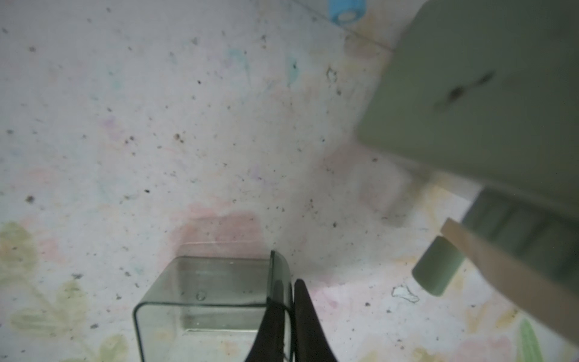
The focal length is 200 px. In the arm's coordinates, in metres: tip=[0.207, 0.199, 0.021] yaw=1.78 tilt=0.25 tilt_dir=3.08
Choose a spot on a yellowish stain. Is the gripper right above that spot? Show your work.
Yellowish stain: pixel (507, 317)
Spot straight below the gripper: (286, 278)
Gap right in the picture ≈ 0.139 m
Gap up in the picture ≈ -0.036 m
Picture right, in the arm's axes = (cos(yaw), sin(yaw)) = (cos(1.78), sin(1.78)) = (-0.208, 0.978)
Picture up, in the arm's axes = (-sin(yaw), cos(yaw)) = (-0.978, -0.208)
Move = gap right × picture right + gap up × picture up = 0.139 × (-0.208, 0.978) + (-0.036) × (-0.978, -0.208) = (0.006, 0.143) m
New position = tip + move = (0.207, 0.199) + (0.006, 0.143) = (0.213, 0.342) m
Distance to move = √(0.006² + 0.143²) = 0.143 m
Lined up (within 0.02 m)? 0.143 ≥ 0.02, so no
